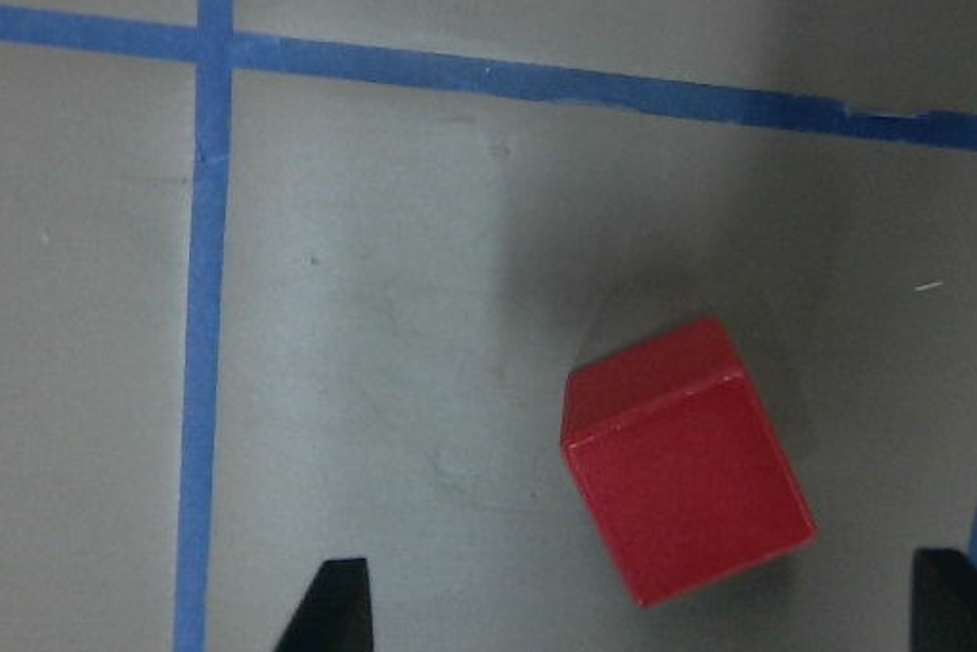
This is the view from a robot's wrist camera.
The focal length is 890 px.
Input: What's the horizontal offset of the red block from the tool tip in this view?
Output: Approximately 1.5 centimeters right.
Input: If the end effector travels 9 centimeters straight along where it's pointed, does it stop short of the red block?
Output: no
